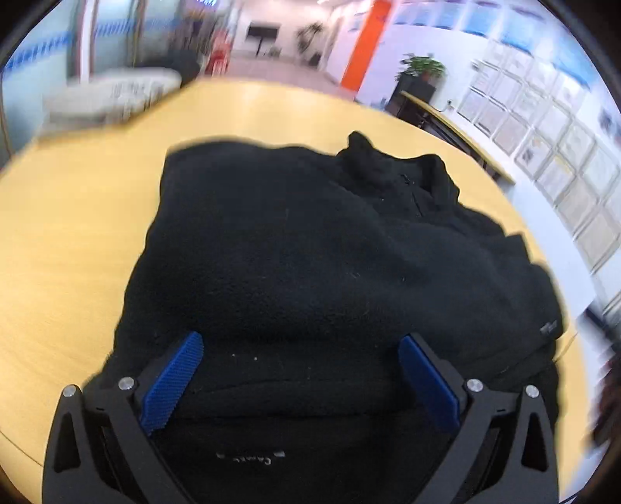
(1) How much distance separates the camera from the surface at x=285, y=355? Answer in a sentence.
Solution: The surface at x=285, y=355 has a depth from the camera of 116 mm.
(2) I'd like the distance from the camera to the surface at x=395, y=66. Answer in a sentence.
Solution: From the viewpoint of this photo, the surface at x=395, y=66 is 2387 mm away.
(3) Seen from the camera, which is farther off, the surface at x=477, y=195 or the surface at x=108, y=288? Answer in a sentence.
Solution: Between the surface at x=477, y=195 and the surface at x=108, y=288, the one lying at greater depth is the surface at x=477, y=195.
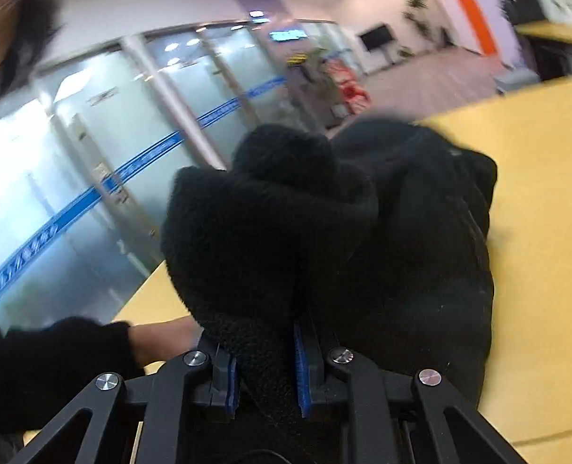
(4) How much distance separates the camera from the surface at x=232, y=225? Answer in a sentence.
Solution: The surface at x=232, y=225 has a depth from the camera of 87 mm.
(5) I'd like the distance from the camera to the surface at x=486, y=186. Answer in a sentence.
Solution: From the viewpoint of this photo, the surface at x=486, y=186 is 261 mm away.
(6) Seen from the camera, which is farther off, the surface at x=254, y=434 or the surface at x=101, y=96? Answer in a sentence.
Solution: Between the surface at x=254, y=434 and the surface at x=101, y=96, the one lying at greater depth is the surface at x=101, y=96.
